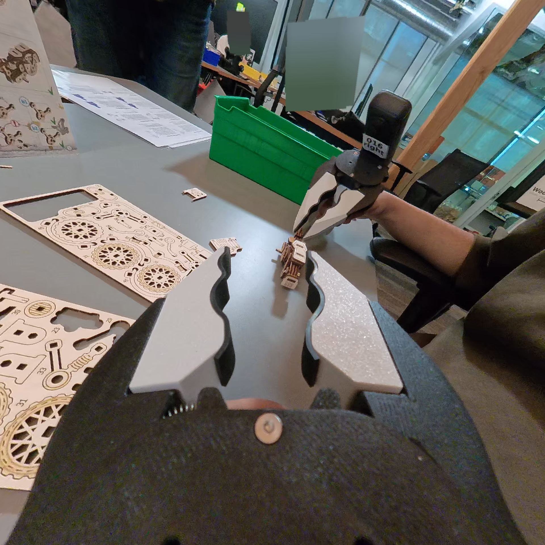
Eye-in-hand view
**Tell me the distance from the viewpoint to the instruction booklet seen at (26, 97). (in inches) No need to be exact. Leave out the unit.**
9

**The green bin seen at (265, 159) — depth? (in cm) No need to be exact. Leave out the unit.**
43

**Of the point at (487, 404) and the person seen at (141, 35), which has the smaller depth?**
point at (487, 404)

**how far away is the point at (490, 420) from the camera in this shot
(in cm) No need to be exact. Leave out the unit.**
18

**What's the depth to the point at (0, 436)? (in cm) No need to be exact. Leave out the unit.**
10

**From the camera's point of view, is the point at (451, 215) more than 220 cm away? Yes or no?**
Yes.

